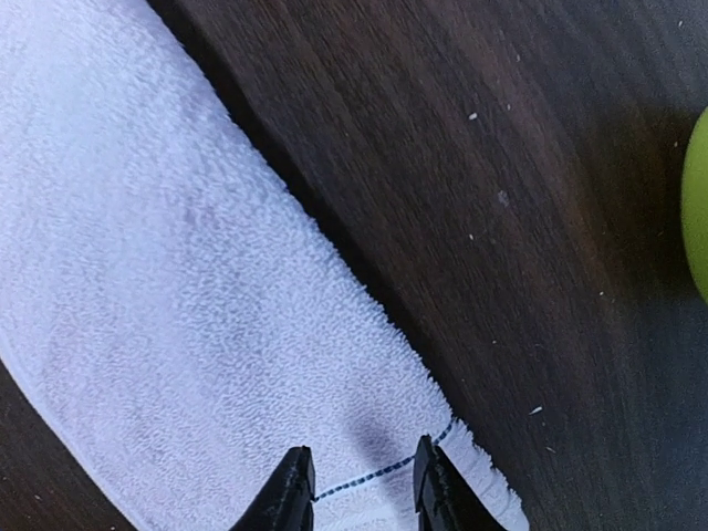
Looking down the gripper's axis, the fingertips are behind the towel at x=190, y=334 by 3 cm.
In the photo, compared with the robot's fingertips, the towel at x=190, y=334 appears higher.
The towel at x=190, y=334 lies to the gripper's left.
